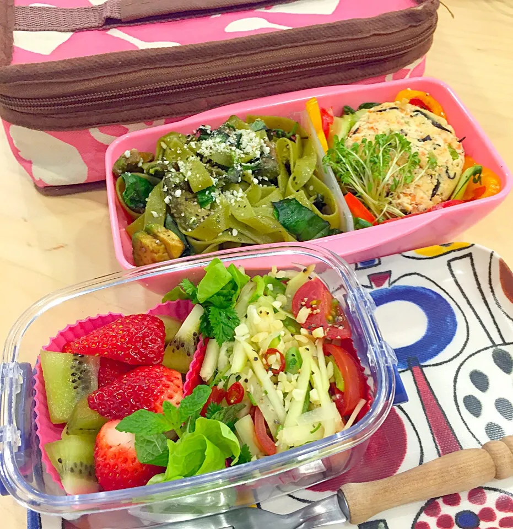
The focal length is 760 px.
How far away from the viewer does the kiwi slice at (67, 381) sit? Answer in centimeters. 29 centimetres
How wide do my fingers need to spread to hold the kiwi slice at (67, 381)? Answer in centimeters. 3 centimetres
Before I do anything, I need to know how wide the tofu patty is. Answer in centimeters. 6 centimetres
Depth of the pink silicone cup liner from the viewer? Answer in centimeters. 32 centimetres
The length of the red strawberry at (125, 340) is what? Answer in centimeters. 4 centimetres
